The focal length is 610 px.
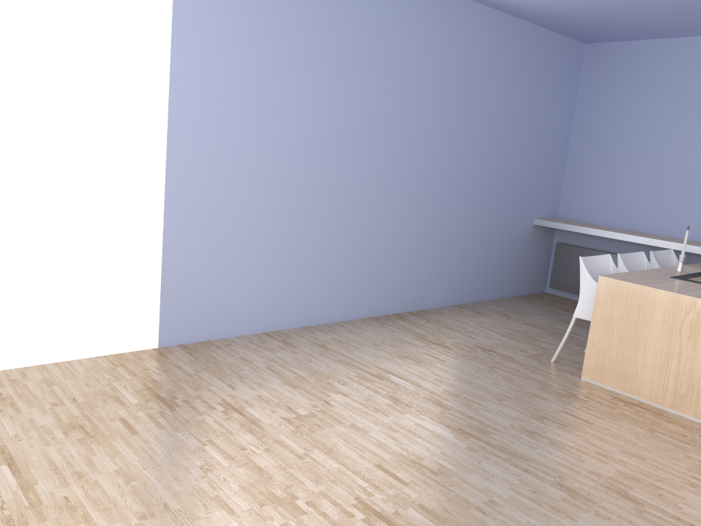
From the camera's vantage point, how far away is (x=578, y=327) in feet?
18.0

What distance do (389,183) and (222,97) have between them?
163cm

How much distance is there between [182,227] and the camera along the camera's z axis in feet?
12.6

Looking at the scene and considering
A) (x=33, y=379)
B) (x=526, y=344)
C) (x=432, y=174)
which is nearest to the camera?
(x=33, y=379)

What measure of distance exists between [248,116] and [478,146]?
245 centimetres

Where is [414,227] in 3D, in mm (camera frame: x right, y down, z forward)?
(552, -304, 5239)

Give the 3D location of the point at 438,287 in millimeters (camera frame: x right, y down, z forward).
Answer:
(814, 225, 5617)

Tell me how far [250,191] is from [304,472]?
2.11 m

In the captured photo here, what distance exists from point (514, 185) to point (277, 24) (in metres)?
3.08

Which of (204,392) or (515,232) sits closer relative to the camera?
(204,392)

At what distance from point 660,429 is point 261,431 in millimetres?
2231

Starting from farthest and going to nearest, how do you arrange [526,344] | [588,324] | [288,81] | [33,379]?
[588,324], [526,344], [288,81], [33,379]

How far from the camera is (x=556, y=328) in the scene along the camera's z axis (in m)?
5.35

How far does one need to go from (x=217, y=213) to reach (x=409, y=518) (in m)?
2.36

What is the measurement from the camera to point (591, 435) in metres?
3.23

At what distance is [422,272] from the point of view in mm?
5430

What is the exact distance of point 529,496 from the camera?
2577 mm

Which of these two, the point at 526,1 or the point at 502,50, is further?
the point at 502,50

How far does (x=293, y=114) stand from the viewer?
4.20m

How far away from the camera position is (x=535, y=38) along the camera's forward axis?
581 centimetres

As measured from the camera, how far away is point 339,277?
4.79 metres

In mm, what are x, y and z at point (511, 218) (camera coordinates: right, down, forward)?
(1635, -455, 6157)
